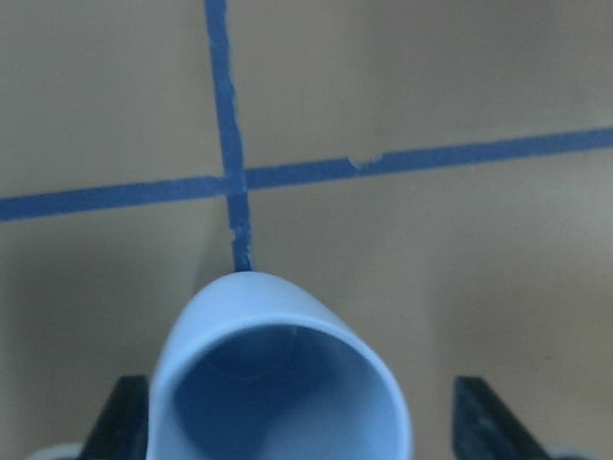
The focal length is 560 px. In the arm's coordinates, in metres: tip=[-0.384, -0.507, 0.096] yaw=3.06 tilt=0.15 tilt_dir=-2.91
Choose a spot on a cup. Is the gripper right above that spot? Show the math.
Cup: at (270, 393)
Spot straight below the gripper: (249, 302)
Offset right in the picture ≈ 0.007 m
Offset up in the picture ≈ -0.040 m
Picture right, in the arm's axes = (cos(yaw), sin(yaw)) = (cos(3.06), sin(3.06)) = (-0.997, 0.082)
Picture up, in the arm's axes = (-sin(yaw), cos(yaw)) = (-0.082, -0.997)
Move = offset right · picture right + offset up · picture up = 0.007 · (-0.997, 0.082) + (-0.040) · (-0.082, -0.997) = (-0.004, 0.040) m
New position = tip + move = (-0.384, -0.507) + (-0.004, 0.040) = (-0.388, -0.467) m
Distance to move = √((-0.004)² + 0.040²) = 0.040 m
Lined up (within 0.02 m)? 0.040 ≥ 0.02, so no
